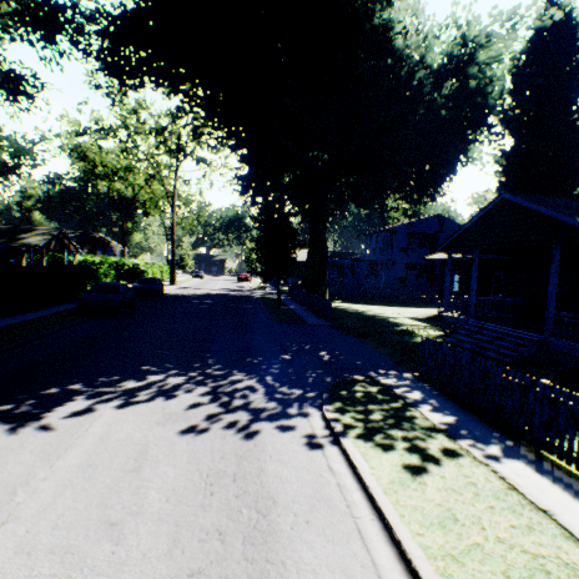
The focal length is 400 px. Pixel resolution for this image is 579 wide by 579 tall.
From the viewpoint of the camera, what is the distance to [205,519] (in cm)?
483

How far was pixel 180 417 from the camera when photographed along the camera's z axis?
26.5ft

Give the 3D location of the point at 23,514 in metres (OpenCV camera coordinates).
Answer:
(-3.10, 2.67, 4.94)

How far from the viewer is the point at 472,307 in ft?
61.2

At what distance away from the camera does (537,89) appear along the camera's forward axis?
23162 millimetres

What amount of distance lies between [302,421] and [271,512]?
311 cm

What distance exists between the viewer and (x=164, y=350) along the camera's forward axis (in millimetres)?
14212

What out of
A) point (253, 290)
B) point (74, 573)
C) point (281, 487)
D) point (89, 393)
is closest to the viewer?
point (74, 573)

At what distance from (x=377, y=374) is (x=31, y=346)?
11.5 m

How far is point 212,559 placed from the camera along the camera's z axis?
4.17 metres

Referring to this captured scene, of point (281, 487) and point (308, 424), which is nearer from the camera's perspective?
point (281, 487)

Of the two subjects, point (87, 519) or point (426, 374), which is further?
point (426, 374)

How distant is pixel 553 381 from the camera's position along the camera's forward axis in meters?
11.6

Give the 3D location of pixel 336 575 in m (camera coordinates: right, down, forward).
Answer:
(0.49, 2.92, 3.92)

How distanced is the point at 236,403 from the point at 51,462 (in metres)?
3.59

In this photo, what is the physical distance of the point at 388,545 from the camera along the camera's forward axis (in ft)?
14.3

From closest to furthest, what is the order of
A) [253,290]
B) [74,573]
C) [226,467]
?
[74,573] < [226,467] < [253,290]

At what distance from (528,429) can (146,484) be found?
6600 millimetres

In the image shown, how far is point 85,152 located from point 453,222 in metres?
48.8

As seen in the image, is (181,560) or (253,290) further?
(253,290)

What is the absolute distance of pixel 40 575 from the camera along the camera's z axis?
13.1 ft

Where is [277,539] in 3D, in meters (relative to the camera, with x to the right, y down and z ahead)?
(-0.12, 2.86, 4.47)

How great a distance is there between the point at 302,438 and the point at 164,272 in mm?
59195
